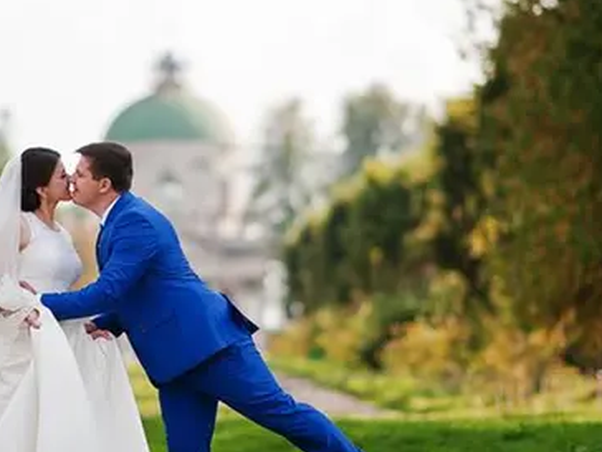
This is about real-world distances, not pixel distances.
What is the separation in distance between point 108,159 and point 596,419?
10132 millimetres

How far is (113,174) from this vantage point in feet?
30.4

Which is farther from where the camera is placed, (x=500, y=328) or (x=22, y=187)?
(x=500, y=328)

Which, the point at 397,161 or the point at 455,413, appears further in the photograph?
the point at 397,161

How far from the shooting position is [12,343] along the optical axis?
901 cm

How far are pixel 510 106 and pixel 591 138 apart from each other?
2343 millimetres

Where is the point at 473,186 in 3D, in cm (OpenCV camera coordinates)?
(381, -87, 3835)

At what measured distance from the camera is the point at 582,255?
888 inches

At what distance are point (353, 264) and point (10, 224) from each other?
139 ft

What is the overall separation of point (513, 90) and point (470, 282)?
582 inches

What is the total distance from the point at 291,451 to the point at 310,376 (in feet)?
92.8

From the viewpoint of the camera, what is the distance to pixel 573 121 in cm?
2273

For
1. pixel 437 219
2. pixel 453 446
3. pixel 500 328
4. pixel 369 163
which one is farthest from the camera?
pixel 369 163

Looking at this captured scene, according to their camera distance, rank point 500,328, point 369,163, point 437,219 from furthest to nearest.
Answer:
1. point 369,163
2. point 437,219
3. point 500,328

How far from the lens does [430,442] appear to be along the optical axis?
16.6 metres

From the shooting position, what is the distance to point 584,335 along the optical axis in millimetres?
25417

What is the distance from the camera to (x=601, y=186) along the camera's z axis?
22621 mm

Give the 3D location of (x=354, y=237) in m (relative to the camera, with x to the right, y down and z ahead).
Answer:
(1.57, 0.34, 50.79)

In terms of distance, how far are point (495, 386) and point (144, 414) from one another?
998 centimetres

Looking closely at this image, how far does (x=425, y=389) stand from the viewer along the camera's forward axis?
32.2m

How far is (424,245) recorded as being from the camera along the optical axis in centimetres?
3966

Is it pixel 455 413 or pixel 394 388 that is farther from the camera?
pixel 394 388

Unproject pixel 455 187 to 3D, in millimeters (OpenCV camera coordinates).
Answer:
(3447, -848, 38798)
